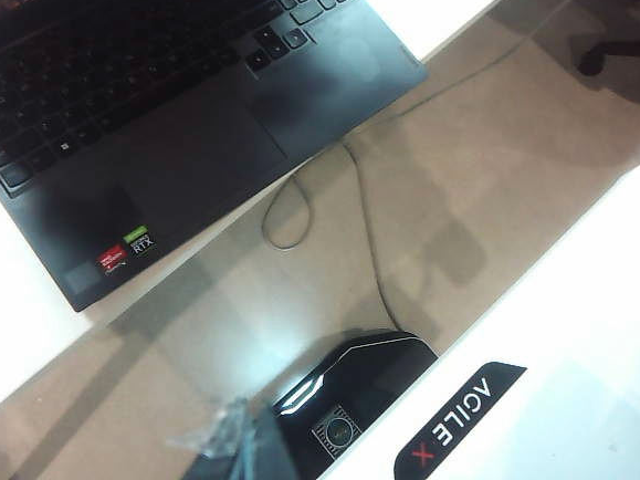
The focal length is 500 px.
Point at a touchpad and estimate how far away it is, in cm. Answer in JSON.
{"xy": [199, 148], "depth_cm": 40.4}
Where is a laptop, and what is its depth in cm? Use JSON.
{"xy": [126, 92], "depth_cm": 41.0}
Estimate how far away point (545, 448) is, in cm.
39.7
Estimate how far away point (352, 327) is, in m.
1.172
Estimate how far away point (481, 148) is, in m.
1.380
